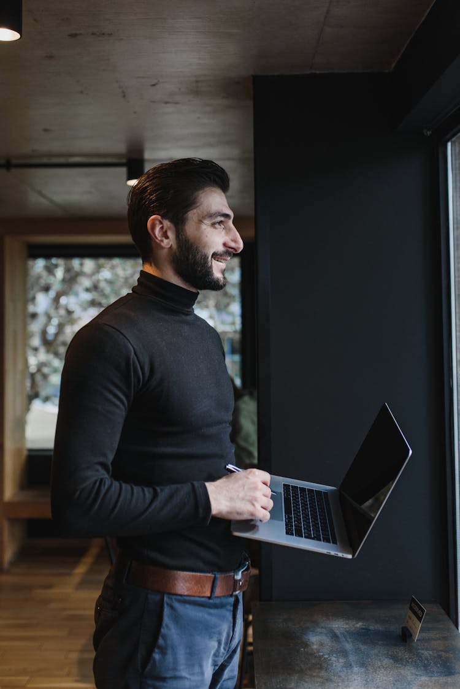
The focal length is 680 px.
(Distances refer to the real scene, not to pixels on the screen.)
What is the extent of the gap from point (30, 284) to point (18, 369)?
859 mm

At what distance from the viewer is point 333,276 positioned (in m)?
2.21

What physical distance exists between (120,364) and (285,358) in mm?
1022

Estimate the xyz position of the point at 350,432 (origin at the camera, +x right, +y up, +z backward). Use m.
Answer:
(0.39, -0.29, -2.19)

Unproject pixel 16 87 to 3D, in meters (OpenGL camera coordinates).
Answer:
(-0.77, 0.92, -2.42)

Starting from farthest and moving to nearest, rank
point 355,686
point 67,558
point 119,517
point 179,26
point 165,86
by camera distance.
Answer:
point 67,558
point 165,86
point 179,26
point 355,686
point 119,517

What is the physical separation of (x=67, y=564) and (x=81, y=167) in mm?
3034

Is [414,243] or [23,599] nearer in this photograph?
[414,243]

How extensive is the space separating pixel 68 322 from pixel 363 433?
404 cm

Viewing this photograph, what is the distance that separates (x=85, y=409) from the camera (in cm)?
121

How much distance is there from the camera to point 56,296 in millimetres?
5754

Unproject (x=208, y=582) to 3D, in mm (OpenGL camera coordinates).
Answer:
(-44, -484, -1372)

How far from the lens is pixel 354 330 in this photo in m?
2.21

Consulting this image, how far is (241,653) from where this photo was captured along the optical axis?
3.15 m

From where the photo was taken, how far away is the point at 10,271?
5.17 m

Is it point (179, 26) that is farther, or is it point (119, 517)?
point (179, 26)

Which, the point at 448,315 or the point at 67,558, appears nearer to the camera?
the point at 448,315

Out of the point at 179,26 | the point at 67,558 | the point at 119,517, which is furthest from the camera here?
the point at 67,558

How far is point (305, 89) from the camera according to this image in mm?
2232

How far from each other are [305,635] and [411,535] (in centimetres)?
54

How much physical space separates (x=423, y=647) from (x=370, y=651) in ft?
0.46

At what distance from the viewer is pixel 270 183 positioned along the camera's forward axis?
2215mm

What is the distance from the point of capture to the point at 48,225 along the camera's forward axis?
16.9 feet
